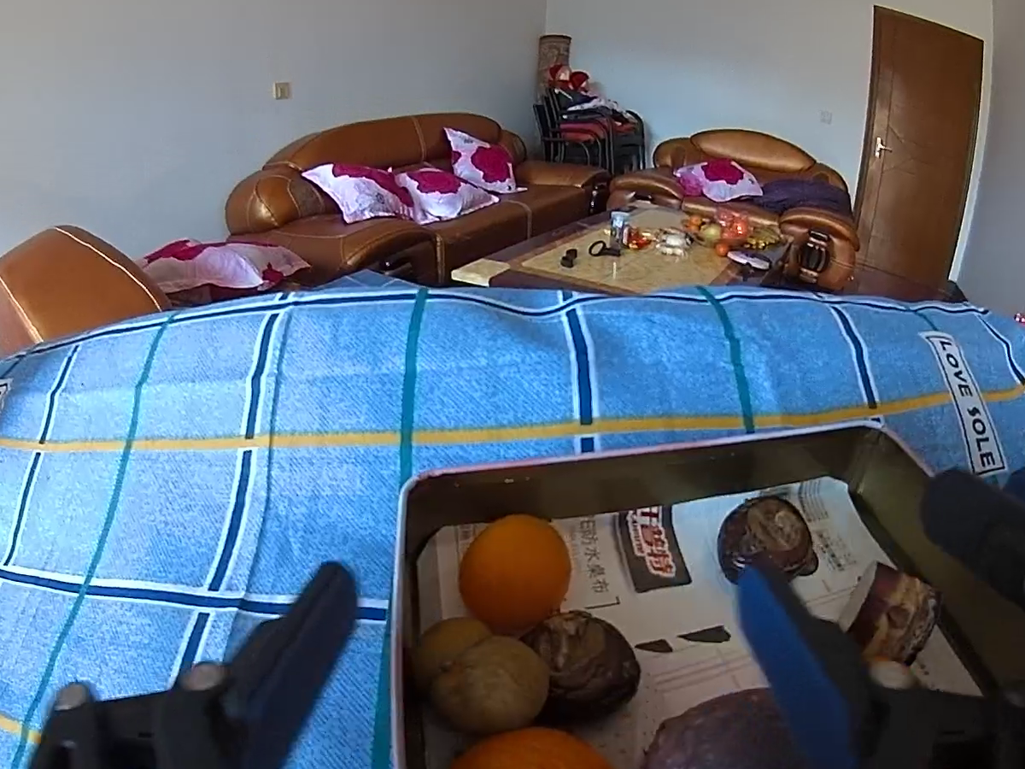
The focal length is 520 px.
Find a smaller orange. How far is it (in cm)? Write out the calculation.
Pixel: (515, 567)
Opposite edges: (467, 606), (563, 539)
Size in the image = sqrt((563 - 467)^2 + (606 - 539)^2) = 117 px
Real size: about 3.8 cm
Depth = focal length * real size / size in the image = 520 * 3.8 / 117 = 16.9 cm
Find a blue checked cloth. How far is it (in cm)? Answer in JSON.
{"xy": [168, 472], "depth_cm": 20.3}
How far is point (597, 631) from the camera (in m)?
0.145
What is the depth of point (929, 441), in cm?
22.7
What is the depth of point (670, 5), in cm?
294.4
